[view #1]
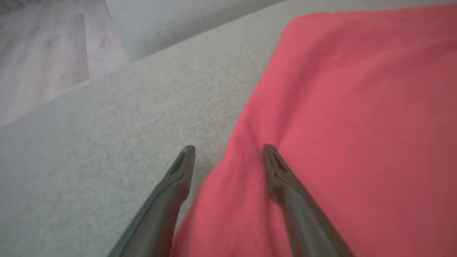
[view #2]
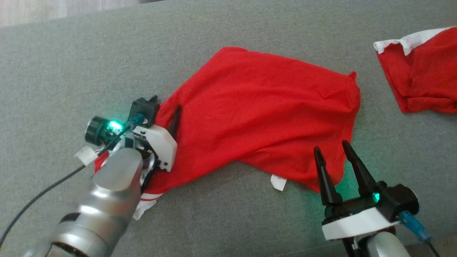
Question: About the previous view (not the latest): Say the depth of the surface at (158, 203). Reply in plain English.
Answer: 6.7 centimetres.

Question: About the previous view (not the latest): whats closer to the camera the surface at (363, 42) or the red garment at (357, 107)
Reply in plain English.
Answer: Going with the red garment at (357, 107).

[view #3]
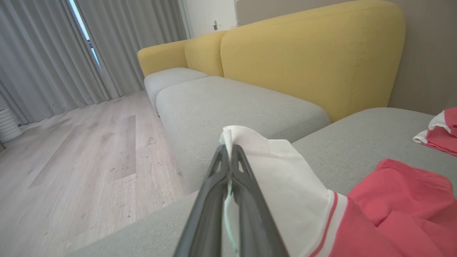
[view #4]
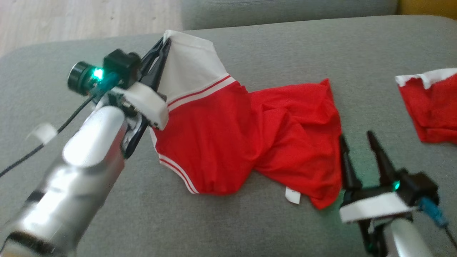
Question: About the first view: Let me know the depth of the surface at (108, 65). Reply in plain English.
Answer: Around 89.9 centimetres.

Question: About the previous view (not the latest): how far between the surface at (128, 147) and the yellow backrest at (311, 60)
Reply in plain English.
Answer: About 134.8 centimetres apart.

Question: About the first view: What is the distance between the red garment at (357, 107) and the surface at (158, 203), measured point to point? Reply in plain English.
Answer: roughly 11.9 centimetres

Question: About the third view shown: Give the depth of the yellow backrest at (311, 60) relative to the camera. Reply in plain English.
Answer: I'd say 69.4 centimetres.

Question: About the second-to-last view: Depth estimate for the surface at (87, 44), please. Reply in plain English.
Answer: Estimated at 257.5 centimetres.

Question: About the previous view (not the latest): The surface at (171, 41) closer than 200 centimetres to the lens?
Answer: no

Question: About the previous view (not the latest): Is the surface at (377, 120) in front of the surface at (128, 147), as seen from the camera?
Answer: yes

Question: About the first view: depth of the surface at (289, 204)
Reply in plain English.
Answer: 7.2 centimetres.

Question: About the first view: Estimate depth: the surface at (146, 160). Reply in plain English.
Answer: 11.2 centimetres, roughly.

